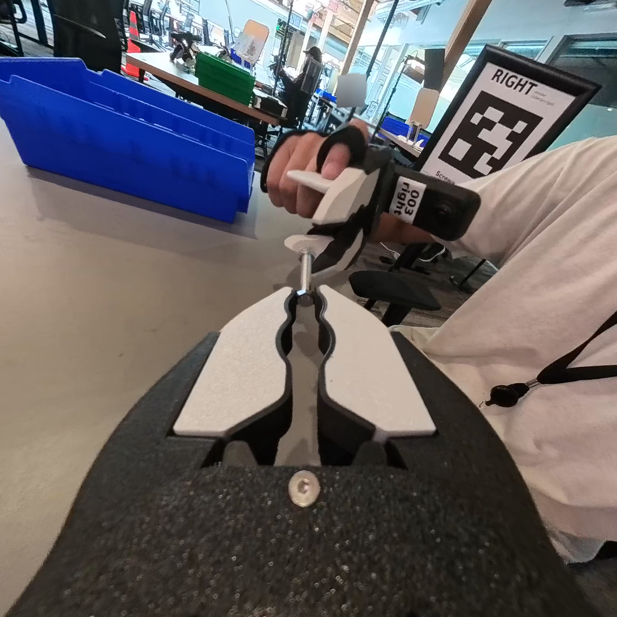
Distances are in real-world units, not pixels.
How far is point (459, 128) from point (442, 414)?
0.83 metres

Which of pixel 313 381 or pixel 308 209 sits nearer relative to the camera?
pixel 308 209

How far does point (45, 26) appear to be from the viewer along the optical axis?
3320mm

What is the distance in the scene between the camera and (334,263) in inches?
7.61

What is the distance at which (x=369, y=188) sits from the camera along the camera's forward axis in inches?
7.69

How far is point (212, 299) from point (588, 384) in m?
0.44

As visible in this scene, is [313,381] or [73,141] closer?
[313,381]

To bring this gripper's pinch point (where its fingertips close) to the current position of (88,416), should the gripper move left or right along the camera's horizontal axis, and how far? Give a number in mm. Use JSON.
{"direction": "left", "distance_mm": 145}

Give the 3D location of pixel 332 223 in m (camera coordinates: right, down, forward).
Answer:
(0.015, -0.054, 0.164)

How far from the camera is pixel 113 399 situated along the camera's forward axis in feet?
0.61

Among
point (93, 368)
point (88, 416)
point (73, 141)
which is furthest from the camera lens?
point (73, 141)

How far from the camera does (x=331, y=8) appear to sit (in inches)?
192.73

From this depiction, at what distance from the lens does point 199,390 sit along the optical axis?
73mm

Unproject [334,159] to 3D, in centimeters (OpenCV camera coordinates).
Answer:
(1.9, -10.9, 19.0)

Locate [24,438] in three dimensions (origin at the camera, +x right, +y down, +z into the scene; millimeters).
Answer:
(-169, 78, 154)

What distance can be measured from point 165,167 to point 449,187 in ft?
1.14

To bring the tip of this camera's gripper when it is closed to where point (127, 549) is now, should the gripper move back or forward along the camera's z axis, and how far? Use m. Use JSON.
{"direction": "back", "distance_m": 0.102}

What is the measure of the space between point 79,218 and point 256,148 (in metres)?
3.46

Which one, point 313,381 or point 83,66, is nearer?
point 313,381

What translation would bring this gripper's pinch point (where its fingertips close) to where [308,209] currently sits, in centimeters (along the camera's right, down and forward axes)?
(0.1, -7.9, 8.8)

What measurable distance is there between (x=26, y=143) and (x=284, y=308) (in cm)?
44.4

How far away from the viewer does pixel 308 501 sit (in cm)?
5.1

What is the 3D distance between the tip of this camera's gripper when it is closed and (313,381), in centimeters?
14.2

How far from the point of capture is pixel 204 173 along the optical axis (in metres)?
0.36

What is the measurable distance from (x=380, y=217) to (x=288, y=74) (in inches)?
129.10

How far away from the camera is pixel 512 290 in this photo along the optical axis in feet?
1.21

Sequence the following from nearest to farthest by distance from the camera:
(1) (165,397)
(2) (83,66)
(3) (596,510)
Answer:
(1) (165,397)
(3) (596,510)
(2) (83,66)
